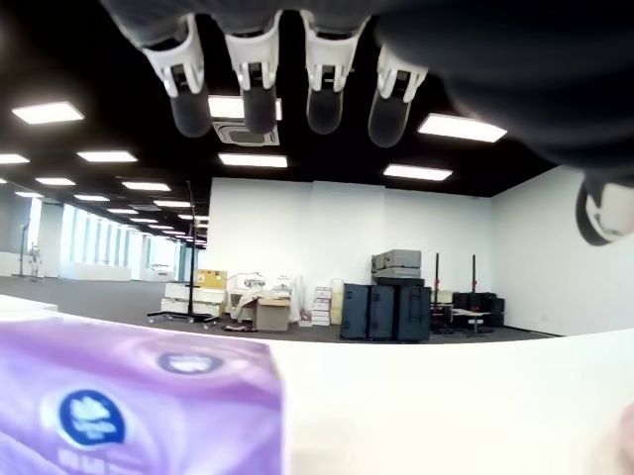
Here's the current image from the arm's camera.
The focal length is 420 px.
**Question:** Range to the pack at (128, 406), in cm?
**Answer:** 10.4 centimetres

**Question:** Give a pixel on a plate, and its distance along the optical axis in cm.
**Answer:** plate not visible

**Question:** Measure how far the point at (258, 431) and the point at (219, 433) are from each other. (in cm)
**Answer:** 1.1 centimetres

